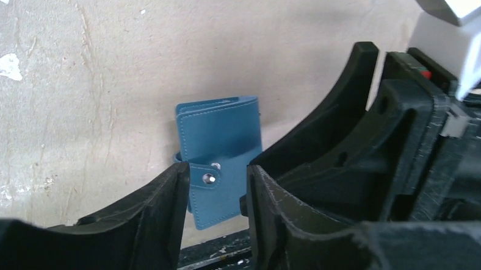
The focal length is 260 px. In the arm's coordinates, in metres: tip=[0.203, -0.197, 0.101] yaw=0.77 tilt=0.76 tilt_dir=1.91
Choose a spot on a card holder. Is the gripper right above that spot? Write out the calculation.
Card holder: pixel (218, 129)
Going straight down, the gripper lands at: (190, 142)
Gap right in the image ≈ 0.025 m
Gap up in the image ≈ 0.009 m
Image right, in the arm's axes = (cos(yaw), sin(yaw)) = (cos(0.77), sin(0.77)) = (0.718, 0.696)
Image up, in the arm's axes = (-sin(yaw), cos(yaw)) = (-0.696, 0.718)
Move = gap right × image right + gap up × image up = 0.025 × (0.718, 0.696) + 0.009 × (-0.696, 0.718) = (0.012, 0.024) m
New position = tip + move = (0.203, -0.197) + (0.012, 0.024) = (0.215, -0.173) m
Distance to move = √(0.012² + 0.024²) = 0.027 m
Lined up (within 0.02 m)? 0.027 ≥ 0.02, so no
